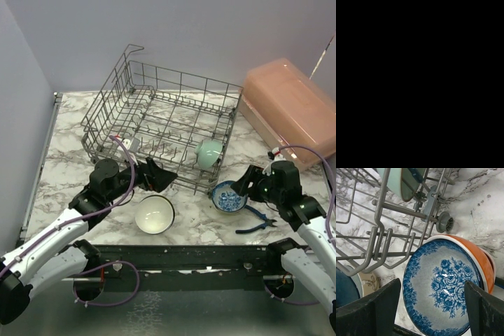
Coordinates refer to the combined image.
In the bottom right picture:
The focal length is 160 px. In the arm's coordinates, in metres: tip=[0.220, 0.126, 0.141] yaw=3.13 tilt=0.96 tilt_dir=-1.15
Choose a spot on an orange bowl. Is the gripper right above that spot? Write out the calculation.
Orange bowl: pixel (480, 262)
Where the gripper would land: (462, 276)
Error right in the picture ≈ 0.037 m
Error up in the picture ≈ 0.019 m
Picture right, in the arm's axes = (cos(yaw), sin(yaw)) = (cos(3.13), sin(3.13)) = (-1.000, 0.012)
Picture up, in the arm's axes = (-sin(yaw), cos(yaw)) = (-0.012, -1.000)
Move = error right × picture right + error up × picture up = 0.037 × (-1.000, 0.012) + 0.019 × (-0.012, -1.000) = (-0.037, -0.019) m
Target = tip + move = (0.220, 0.126) + (-0.037, -0.019) = (0.183, 0.107) m
Length of the move = √((-0.037)² + (-0.019)²) = 0.042 m
Lined up (within 0.02 m)? 0.042 ≥ 0.02, so no
